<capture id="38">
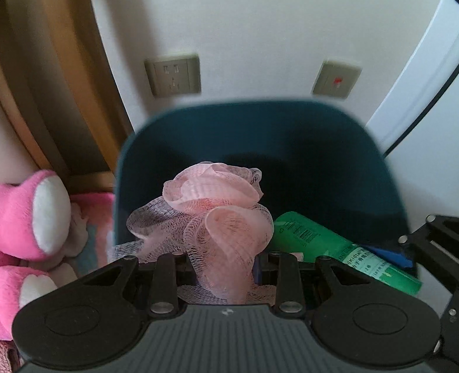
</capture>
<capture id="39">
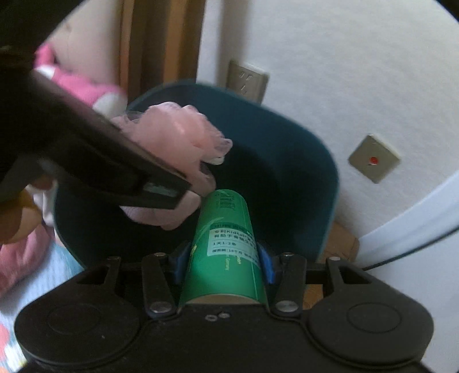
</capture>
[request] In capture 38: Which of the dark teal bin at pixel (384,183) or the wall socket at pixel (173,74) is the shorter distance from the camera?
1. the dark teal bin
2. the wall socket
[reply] 1
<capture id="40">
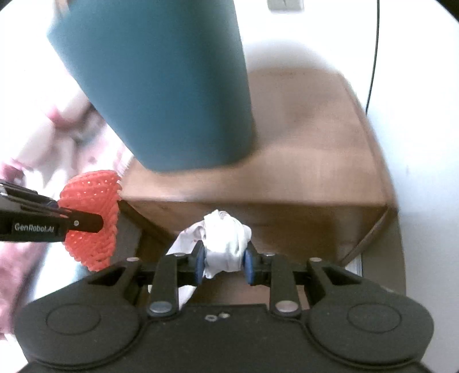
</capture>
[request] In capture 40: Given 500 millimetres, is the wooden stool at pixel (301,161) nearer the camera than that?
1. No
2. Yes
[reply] 2
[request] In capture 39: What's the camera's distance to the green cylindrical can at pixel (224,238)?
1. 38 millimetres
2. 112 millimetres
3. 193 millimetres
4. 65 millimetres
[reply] 2
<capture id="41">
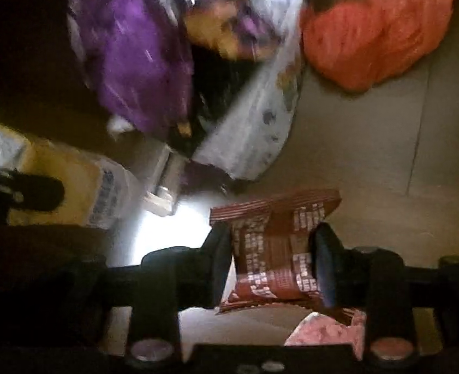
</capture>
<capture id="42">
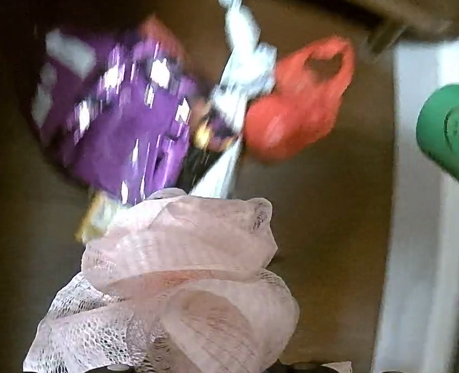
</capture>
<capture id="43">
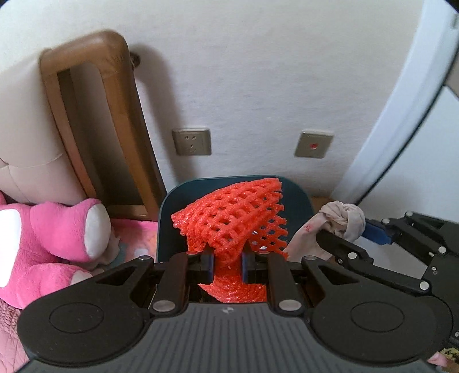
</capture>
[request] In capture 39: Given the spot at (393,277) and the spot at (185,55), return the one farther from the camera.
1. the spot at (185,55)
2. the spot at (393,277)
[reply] 2
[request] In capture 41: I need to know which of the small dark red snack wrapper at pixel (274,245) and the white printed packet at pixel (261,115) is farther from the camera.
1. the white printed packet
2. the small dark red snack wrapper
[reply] 1
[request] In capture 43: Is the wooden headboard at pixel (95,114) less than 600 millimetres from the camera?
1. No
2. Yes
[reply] 2
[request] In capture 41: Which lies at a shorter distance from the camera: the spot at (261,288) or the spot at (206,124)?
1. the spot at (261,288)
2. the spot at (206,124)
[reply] 1
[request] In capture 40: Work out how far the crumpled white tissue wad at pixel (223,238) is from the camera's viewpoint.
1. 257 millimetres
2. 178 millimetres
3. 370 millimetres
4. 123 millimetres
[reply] 4
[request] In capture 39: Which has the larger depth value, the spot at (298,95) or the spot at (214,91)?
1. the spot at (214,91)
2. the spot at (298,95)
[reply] 2
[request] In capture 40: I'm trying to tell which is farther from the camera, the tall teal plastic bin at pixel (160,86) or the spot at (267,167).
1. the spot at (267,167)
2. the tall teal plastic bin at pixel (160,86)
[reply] 1
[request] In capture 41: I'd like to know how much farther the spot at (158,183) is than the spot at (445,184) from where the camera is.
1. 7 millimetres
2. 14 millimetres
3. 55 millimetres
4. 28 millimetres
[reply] 3
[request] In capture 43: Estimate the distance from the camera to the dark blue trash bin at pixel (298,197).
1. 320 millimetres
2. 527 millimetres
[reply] 1
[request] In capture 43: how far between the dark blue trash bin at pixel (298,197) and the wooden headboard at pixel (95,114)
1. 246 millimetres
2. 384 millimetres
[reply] 2
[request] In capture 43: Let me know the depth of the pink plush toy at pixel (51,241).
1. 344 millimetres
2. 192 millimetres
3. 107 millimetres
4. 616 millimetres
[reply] 1
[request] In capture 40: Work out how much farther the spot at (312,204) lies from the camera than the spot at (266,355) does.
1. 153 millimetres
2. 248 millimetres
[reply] 2
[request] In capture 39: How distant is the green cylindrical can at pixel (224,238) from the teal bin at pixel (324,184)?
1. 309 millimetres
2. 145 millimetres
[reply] 2
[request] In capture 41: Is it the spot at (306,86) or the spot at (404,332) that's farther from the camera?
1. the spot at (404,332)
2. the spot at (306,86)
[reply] 2
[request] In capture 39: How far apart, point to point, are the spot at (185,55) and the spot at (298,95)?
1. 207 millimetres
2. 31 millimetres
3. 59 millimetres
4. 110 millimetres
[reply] 1
